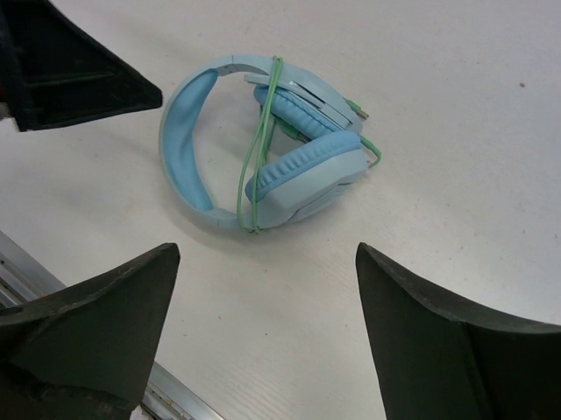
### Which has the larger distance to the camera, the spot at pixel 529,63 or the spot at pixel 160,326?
the spot at pixel 529,63

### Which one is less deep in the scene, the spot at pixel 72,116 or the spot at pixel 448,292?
the spot at pixel 448,292

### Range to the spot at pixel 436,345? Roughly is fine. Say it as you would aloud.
seventy-six millimetres

